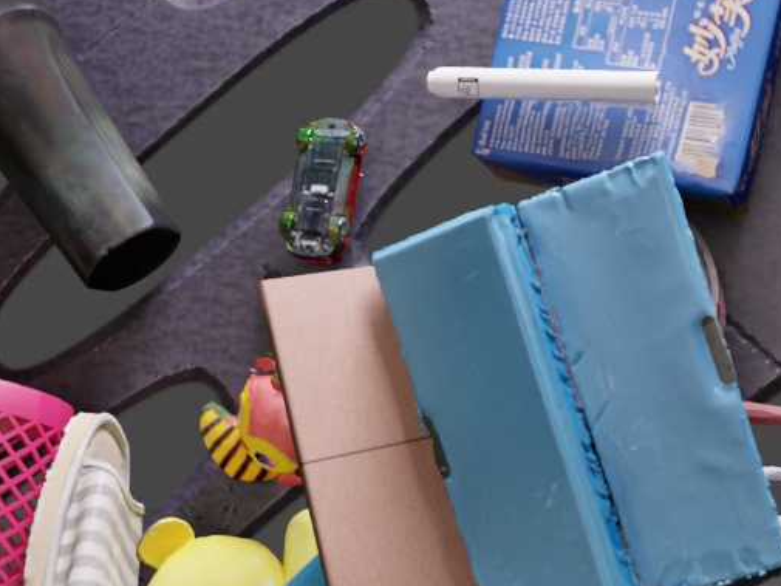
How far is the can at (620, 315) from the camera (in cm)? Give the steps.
Edges: (522, 205), (746, 436)
Physical size parallel to the image plane ~ 18.4 cm
Size in pixels = sqrt((746 - 522)**2 + (436 - 205)**2) = 322 px
Focal length ~ 1420 px
Distance = focal length * physical size / size in pixels = 1420 * 18.4 / 322 = 81.1 cm
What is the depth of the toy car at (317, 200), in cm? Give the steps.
Edges: (338, 118), (308, 262)
Physical size parallel to the image plane ~ 9.2 cm
Size in pixels = sqrt((338 - 308)**2 + (262 - 118)**2) = 147 px
Distance = focal length * physical size / size in pixels = 1420 * 9.2 / 147 = 88.9 cm
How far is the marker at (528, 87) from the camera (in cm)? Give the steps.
Edges: (426, 81), (660, 87)
Physical size parallel to the image plane ~ 12.9 cm
Size in pixels = sqrt((660 - 426)**2 + (87 - 81)**2) = 234 px
Distance = focal length * physical size / size in pixels = 1420 * 12.9 / 234 = 78.3 cm
